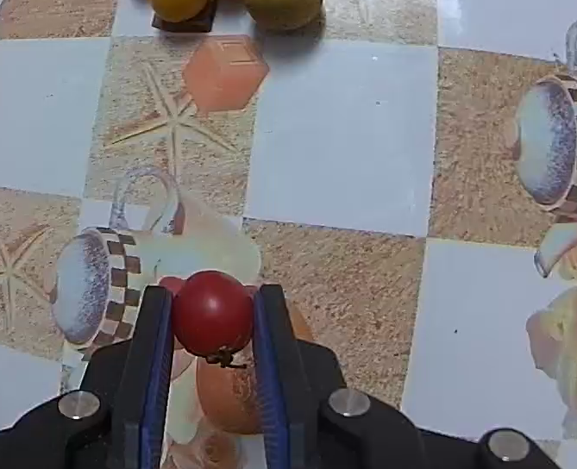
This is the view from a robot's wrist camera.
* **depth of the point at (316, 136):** 18 cm.
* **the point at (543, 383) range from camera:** 16 cm.
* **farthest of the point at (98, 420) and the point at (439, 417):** The point at (439, 417).
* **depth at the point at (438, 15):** 17 cm.
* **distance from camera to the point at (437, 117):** 17 cm.
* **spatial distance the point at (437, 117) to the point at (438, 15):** 4 cm.
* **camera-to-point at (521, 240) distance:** 17 cm.
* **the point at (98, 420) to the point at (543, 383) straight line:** 15 cm.
